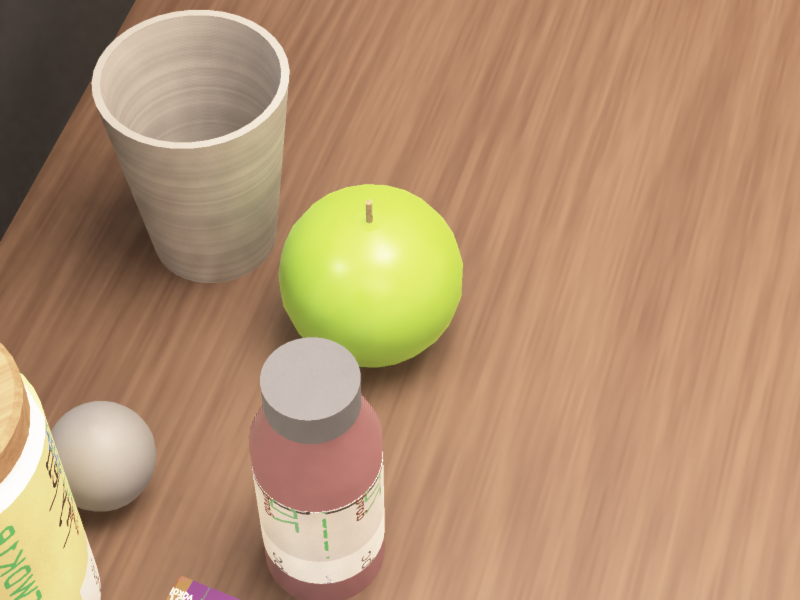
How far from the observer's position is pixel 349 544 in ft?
1.634

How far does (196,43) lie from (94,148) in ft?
0.313

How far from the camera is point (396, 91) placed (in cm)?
67.7

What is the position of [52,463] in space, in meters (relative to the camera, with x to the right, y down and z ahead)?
(-0.103, 0.048, 0.451)

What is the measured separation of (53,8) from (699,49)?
0.289 meters

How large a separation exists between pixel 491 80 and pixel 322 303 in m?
0.182

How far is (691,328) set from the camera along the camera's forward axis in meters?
0.598

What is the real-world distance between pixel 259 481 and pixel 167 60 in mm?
189

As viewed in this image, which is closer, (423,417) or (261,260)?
(423,417)

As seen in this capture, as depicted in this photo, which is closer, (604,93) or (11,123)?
(11,123)

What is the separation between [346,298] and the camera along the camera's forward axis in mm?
541

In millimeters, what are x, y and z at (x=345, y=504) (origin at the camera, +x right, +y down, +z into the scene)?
(-17, 64, 477)

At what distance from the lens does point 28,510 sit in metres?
0.438

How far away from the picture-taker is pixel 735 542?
0.540m

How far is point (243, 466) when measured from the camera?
1.837 ft

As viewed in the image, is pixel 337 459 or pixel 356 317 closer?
pixel 337 459

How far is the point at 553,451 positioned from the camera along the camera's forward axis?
1.849 ft
